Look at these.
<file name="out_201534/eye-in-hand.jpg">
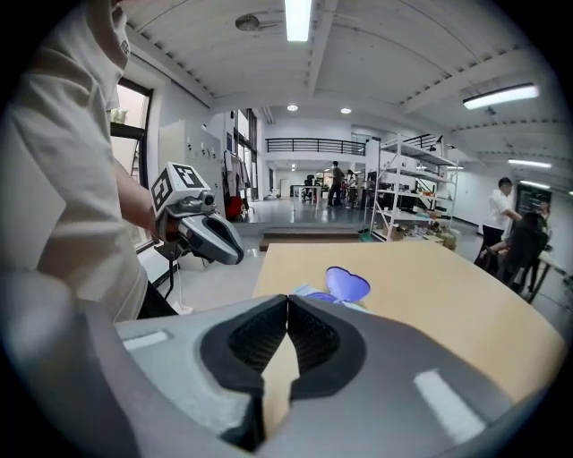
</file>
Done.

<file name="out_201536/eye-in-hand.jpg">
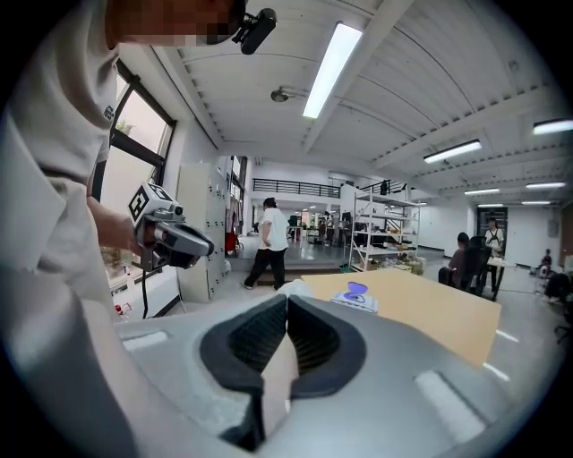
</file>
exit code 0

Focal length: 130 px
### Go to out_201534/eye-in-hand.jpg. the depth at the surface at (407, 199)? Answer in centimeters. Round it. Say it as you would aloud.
three hundred sixty-four centimetres

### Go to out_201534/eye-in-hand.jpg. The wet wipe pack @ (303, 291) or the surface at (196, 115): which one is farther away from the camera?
the surface at (196, 115)

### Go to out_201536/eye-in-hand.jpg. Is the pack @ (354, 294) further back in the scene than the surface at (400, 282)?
no

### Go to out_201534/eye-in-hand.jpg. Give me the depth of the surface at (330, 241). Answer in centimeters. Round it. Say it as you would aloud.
two hundred forty-four centimetres

